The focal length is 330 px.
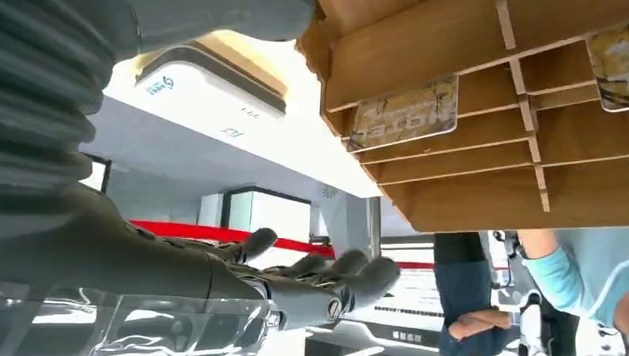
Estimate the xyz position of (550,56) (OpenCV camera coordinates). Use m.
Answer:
(0.115, -0.059, 0.159)

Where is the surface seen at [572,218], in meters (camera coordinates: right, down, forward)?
(0.169, 0.026, 0.214)

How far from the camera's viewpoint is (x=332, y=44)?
22.1 cm

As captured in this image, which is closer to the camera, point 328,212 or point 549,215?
point 549,215

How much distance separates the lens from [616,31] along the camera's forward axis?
0.414 feet

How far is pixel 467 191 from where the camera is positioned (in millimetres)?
258

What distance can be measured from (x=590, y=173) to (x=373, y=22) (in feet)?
0.571

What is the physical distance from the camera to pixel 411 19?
189 millimetres

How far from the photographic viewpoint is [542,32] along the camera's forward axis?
140 millimetres

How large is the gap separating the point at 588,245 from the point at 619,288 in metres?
0.098

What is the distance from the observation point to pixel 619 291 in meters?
0.691

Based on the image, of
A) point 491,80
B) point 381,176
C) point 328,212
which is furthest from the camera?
point 328,212

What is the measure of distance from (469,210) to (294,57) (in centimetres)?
19.0

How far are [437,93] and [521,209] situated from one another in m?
0.128

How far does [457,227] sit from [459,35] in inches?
5.70

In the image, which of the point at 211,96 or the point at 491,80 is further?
the point at 211,96

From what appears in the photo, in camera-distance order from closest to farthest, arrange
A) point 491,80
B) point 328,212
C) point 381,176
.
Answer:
point 491,80 → point 381,176 → point 328,212

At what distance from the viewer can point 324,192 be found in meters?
1.701

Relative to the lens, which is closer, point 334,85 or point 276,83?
point 334,85

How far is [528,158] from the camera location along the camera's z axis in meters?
0.194

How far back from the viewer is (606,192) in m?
0.209

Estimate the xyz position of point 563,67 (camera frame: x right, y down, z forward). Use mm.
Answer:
(117, -52, 154)

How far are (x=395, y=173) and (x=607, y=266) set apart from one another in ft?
2.502
